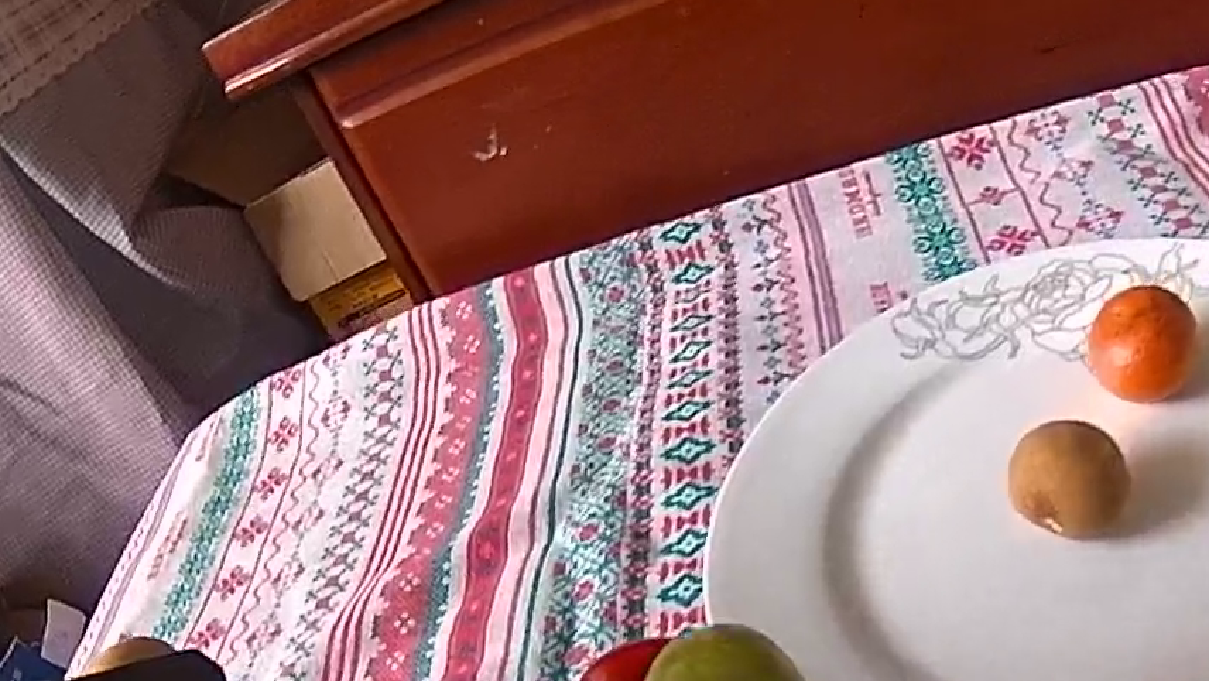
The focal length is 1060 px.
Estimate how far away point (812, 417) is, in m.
0.30
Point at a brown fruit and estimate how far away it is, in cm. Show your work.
Position in the image: (1062, 479)
Edge pixels: (1046, 530), (1090, 425)
Apparent size = sqrt((1090 - 1046)^2 + (530 - 425)^2) = 114 px
Physical size ≈ 2.7 cm
Depth = focal length * physical size / apparent size = 1060 * 2.7 / 114 = 25.1 cm
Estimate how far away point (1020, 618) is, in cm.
23.2
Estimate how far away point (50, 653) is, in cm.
53.0
